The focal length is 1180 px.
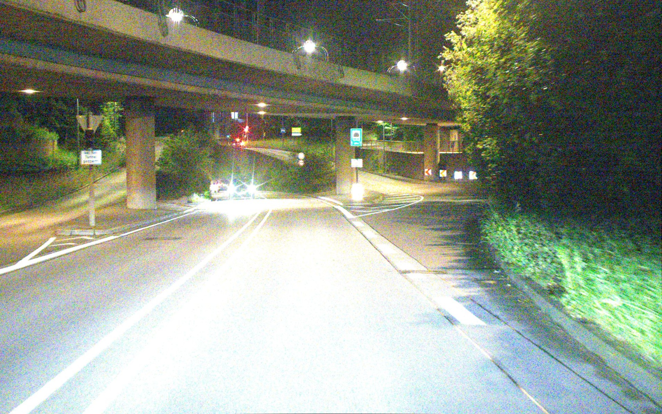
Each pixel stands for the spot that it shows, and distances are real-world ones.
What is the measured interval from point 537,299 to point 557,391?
6.75m

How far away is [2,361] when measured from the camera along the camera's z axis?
10297 mm

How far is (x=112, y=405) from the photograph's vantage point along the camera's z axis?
329 inches

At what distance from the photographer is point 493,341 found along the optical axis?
1157cm

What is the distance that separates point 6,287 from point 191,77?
31.1 meters

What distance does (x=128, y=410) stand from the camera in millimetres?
8151

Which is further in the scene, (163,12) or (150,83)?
(150,83)

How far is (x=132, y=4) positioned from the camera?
121ft

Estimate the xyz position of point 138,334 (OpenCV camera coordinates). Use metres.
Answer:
(-1.91, 1.32, 11.90)

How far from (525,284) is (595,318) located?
5960 mm

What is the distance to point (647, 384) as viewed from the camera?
8539 mm

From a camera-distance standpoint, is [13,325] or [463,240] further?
[463,240]

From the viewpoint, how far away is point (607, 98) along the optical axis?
496 inches

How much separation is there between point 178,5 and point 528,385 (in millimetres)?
34445

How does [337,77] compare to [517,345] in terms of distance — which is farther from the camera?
[337,77]

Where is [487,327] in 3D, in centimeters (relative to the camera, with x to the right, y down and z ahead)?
(169, 132, 1259)

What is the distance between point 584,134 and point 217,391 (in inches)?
255

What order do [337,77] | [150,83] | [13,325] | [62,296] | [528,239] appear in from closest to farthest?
1. [13,325]
2. [62,296]
3. [528,239]
4. [150,83]
5. [337,77]

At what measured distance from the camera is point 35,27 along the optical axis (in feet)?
107

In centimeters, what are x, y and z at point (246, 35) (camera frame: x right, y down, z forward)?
(-342, -692, 4909)

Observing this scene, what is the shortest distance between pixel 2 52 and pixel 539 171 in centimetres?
1911

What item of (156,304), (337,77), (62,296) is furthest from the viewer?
(337,77)

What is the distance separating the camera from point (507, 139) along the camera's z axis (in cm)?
1844
